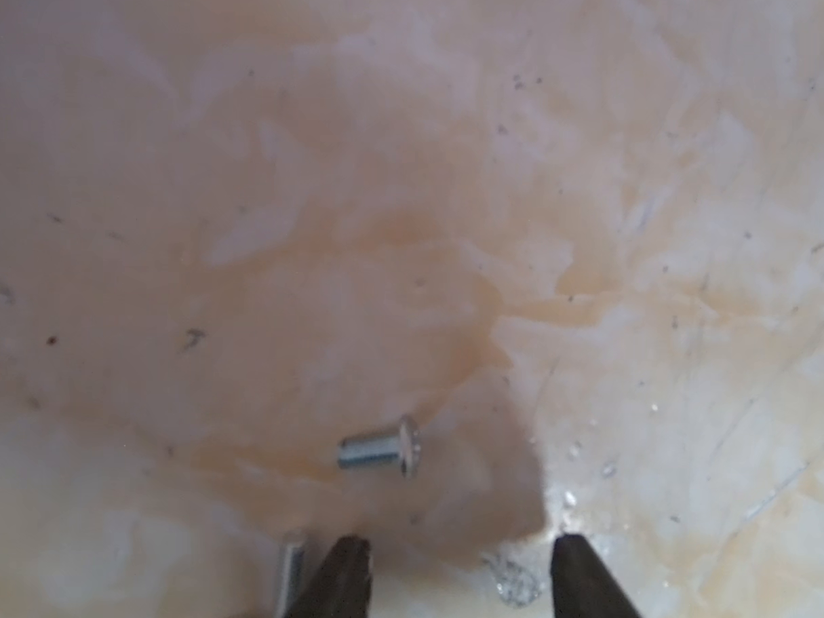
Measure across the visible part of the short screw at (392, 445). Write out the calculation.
Physical span: about 1.6 cm
Edges: (344, 439), (420, 449)
Span in pixels = sqrt((420 - 344)^2 + (449 - 439)^2) = 77 px
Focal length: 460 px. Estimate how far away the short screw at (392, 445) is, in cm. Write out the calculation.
Depth = focal length * physical span / span in pixels = 460 * 1.6 / 77 = 9.6 cm
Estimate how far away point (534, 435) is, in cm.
10.1
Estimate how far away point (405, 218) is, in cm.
8.9
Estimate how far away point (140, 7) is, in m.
0.077
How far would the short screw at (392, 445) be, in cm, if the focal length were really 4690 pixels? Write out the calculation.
Depth = focal length * physical span / span in pixels = 4690 * 1.6 / 77 = 97.5 cm
